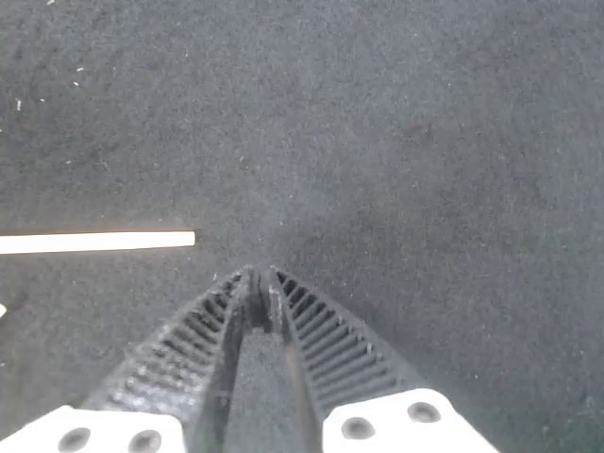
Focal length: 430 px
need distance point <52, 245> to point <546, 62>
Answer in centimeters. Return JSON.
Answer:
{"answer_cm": 18.9}
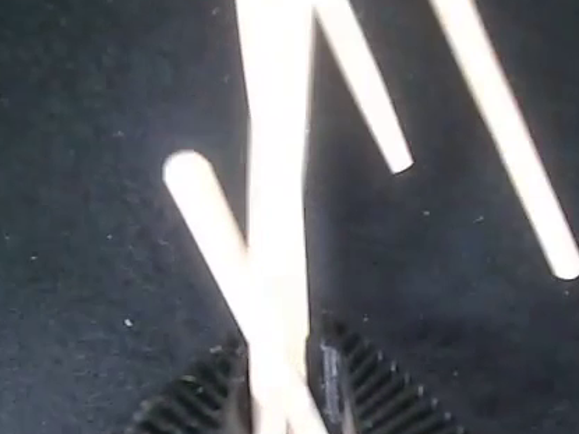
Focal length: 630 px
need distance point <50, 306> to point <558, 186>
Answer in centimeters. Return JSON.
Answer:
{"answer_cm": 11.2}
